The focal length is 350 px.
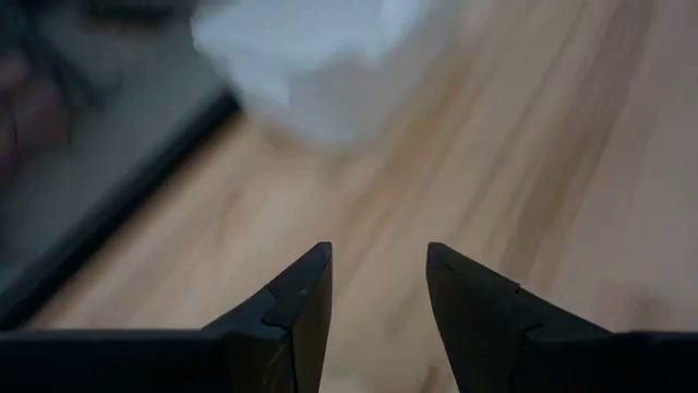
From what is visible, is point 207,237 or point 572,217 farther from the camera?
point 207,237

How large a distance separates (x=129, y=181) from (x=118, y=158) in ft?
5.344

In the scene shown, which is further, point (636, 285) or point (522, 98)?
point (522, 98)

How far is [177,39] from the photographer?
7.109 feet

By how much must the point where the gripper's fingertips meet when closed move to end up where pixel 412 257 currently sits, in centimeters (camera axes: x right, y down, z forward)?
(2.4, 1.2, 8.4)

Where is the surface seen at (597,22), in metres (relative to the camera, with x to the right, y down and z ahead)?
(0.178, -0.129, 0.253)

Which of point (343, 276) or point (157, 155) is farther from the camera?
point (157, 155)

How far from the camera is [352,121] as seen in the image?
0.242 metres

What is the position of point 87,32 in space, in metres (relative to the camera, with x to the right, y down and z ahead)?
(-1.844, -1.171, 2.445)

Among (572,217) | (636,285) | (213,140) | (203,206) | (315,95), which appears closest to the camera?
(636,285)

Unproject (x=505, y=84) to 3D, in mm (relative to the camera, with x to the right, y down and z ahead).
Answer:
(107, -80, 244)

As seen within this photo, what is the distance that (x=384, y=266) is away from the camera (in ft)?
0.641

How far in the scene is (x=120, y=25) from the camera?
2.496 m

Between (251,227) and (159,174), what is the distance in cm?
10.3

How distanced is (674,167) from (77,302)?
368 mm

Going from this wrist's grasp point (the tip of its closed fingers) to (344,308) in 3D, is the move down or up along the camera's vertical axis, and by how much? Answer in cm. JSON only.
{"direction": "down", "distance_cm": 3.9}

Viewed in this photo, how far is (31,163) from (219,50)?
218.6 centimetres

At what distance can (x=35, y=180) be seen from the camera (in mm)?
1697

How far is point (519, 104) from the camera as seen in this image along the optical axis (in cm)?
23.2

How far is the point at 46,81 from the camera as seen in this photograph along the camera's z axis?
2.050 meters

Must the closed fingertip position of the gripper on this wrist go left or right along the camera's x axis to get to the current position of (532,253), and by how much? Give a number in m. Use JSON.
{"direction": "right", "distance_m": 0.082}

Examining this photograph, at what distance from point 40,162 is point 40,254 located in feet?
6.739

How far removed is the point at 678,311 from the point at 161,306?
267 millimetres

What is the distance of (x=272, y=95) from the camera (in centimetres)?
25.5

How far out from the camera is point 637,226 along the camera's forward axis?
0.172m

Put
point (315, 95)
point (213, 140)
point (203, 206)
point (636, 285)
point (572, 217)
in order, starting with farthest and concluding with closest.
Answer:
1. point (213, 140)
2. point (203, 206)
3. point (315, 95)
4. point (572, 217)
5. point (636, 285)

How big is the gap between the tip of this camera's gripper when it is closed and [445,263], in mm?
25
